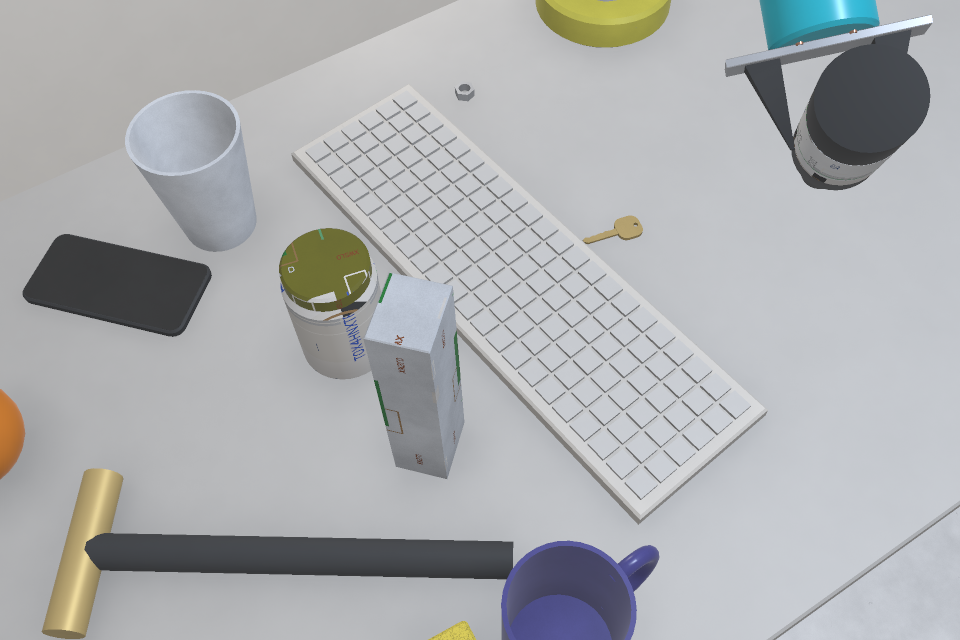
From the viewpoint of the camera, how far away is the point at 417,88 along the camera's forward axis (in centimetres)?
88.1

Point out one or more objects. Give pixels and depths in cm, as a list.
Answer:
- box [417,372]: 54.4 cm
- key [620,229]: 78.6 cm

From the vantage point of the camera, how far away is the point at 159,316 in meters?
0.74

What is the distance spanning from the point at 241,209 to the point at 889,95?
482 mm

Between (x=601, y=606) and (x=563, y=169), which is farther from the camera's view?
(x=563, y=169)

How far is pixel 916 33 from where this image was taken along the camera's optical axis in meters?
0.62

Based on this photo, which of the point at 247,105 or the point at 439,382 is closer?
the point at 439,382

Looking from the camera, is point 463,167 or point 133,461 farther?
point 463,167

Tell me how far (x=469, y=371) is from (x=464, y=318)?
0.04 m

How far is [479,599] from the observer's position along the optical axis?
24.88 inches

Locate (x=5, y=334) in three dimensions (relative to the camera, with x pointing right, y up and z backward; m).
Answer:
(-0.377, -0.012, -0.750)

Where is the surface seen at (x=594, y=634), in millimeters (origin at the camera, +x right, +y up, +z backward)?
(75, -205, -614)

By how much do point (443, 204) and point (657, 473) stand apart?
0.29 m

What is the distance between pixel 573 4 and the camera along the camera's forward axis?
34.82 inches

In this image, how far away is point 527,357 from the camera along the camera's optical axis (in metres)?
0.71

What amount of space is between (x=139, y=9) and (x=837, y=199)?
84.0 centimetres

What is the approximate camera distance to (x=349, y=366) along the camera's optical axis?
69.9cm

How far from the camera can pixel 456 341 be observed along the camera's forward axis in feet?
1.95
